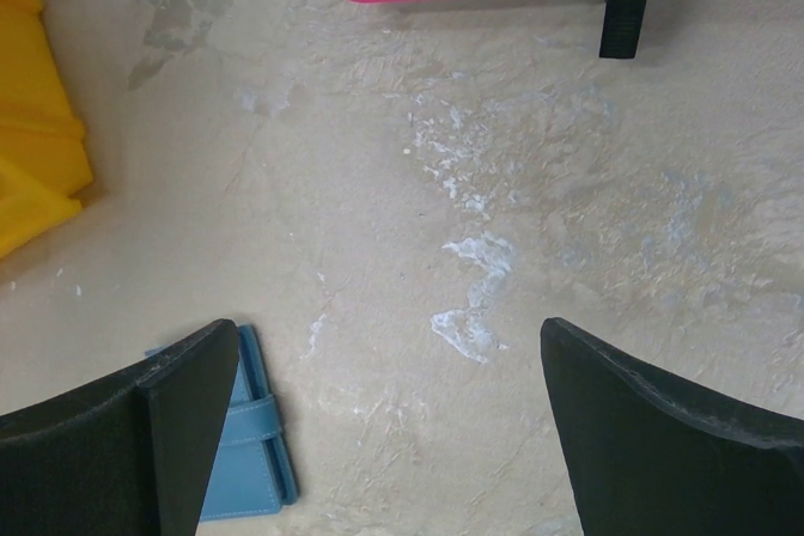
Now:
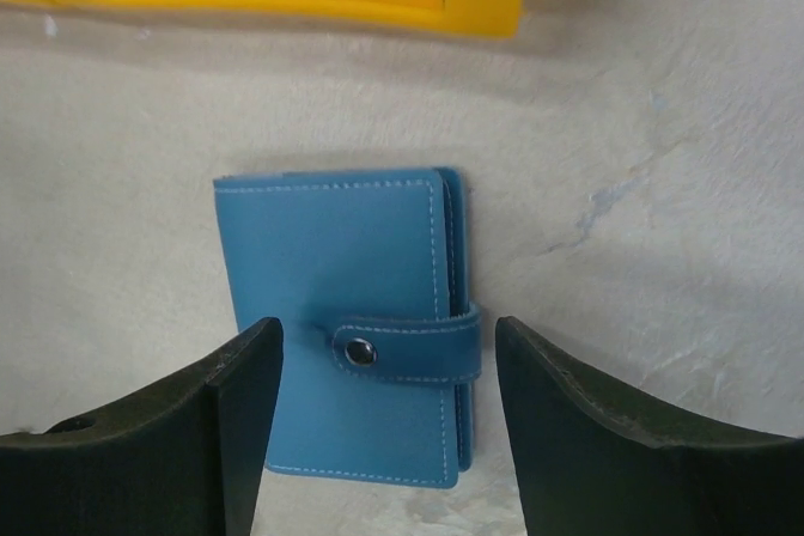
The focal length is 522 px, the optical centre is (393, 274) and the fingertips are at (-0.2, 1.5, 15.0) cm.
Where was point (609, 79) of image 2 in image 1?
[300, 270]
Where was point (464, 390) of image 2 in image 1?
[278, 446]
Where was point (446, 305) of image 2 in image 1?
[250, 394]
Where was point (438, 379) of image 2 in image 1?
[255, 438]
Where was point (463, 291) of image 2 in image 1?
[264, 386]
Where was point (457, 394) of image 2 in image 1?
[269, 447]
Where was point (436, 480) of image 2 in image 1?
[269, 508]
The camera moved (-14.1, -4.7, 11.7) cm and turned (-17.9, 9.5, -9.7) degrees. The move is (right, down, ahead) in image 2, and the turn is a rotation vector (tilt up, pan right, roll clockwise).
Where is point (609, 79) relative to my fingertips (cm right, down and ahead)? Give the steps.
In image 1: (300, 270)
Lens distortion: small
With the camera's turn undone = (300, 270) rotated by (17.9, -9.5, 9.7) degrees = (215, 71)
Disparity in x = 215 - 609 = -394 px
Pixels from centre = 215 - 393 = -178 px
Depth = (focal length * move right - pixels from centre * move ahead) / disparity = (522 * (-14.1) - (-178) * 11.7) / (-394) = (-7360.2 - (-2082.6)) / (-394) = -5277.6 / (-394) = 13.4 cm
Right of the camera = (x - centre x) * depth / focal length = (609 - 393) * 13.4 / 522 = 5.5 cm
Down from the camera = (y - centre y) * depth / focal length = (79 - 274) * 13.4 / 522 = -5.0 cm
Offset = (right, down, depth) - fingertips = (5.5, -5.0, 13.4) - (-0.2, 1.5, 15.0) = (5.7, -6.5, -1.6) cm
Between the fingers? no
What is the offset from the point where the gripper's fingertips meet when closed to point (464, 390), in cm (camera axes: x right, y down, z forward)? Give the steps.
In image 1: (278, 446)
Lens distortion: small
With the camera's turn undone = (278, 446) rotated by (17.9, -9.5, 9.7) degrees = (176, 253)
Disparity in x = 176 - 464 = -288 px
Pixels from centre = 176 - 393 = -217 px
Depth = (focal length * move right - pixels from centre * move ahead) / disparity = (522 * (-14.1) - (-217) * 11.7) / (-288) = (-7360.2 - (-2538.9)) / (-288) = -4821.3 / (-288) = 16.7 cm
Right of the camera = (x - centre x) * depth / focal length = (464 - 393) * 16.7 / 522 = 2.3 cm
Down from the camera = (y - centre y) * depth / focal length = (390 - 274) * 16.7 / 522 = 3.7 cm
Offset = (right, down, depth) - fingertips = (2.3, 3.7, 16.7) - (-0.2, 1.5, 15.0) = (2.5, 2.2, 1.7) cm
Between the fingers? no
